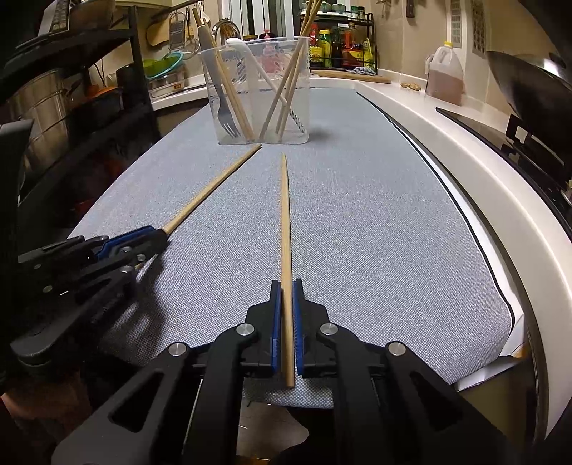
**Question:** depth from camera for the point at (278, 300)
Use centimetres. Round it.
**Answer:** 10 cm

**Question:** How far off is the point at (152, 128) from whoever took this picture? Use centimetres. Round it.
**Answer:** 73 cm

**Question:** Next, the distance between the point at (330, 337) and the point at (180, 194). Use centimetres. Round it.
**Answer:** 21 cm

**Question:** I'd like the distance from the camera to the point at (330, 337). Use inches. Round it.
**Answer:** 3 in

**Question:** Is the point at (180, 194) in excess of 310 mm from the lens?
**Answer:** no

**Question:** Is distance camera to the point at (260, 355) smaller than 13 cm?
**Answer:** yes

